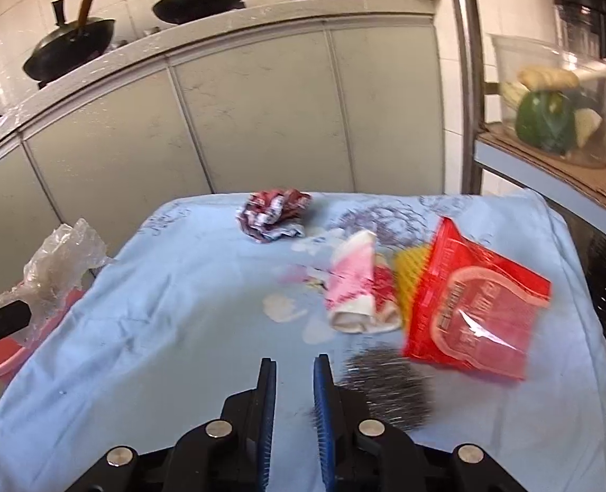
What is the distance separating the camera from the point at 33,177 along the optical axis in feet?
1.900

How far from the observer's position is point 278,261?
31.4cm

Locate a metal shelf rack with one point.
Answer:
(570, 182)

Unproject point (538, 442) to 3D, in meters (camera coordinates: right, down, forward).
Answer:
(0.139, 0.108, 0.126)

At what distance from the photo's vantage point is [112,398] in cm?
20.9

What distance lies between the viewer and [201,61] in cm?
64.0

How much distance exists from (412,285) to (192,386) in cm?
17.7

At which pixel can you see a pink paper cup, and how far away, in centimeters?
(356, 288), 21.9 centimeters

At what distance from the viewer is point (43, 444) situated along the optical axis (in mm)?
170

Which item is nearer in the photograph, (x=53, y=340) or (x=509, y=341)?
(x=509, y=341)

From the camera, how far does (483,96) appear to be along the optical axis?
39.5 centimetres

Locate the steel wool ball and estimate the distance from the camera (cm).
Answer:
[385, 391], 18.3 cm

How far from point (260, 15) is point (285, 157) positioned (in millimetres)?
388

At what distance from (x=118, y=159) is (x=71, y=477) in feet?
2.285

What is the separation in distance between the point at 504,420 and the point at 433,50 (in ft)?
3.414

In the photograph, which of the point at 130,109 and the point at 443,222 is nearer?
the point at 443,222

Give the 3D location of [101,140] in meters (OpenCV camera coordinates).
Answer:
(-0.463, -0.260, 0.628)

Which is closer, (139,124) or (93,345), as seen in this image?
(93,345)

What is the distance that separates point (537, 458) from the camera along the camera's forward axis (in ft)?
0.385

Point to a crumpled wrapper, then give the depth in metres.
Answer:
(274, 212), 0.316 metres

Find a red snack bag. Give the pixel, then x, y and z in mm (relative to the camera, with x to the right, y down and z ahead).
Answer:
(477, 320), at (98, 39, 159)

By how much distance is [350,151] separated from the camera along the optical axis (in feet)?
2.987
